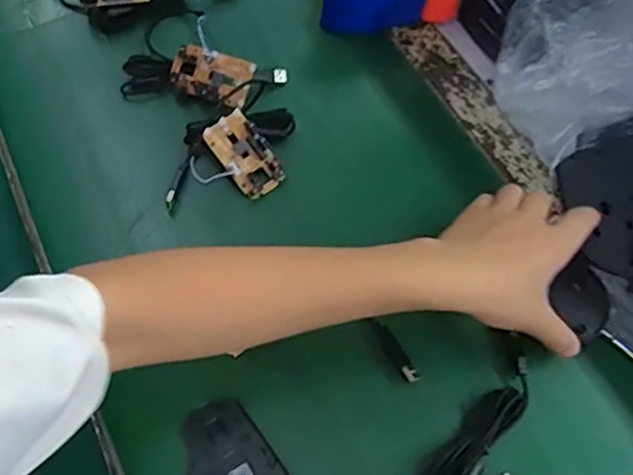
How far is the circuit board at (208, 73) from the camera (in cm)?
58.7
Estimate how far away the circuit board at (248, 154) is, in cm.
55.3
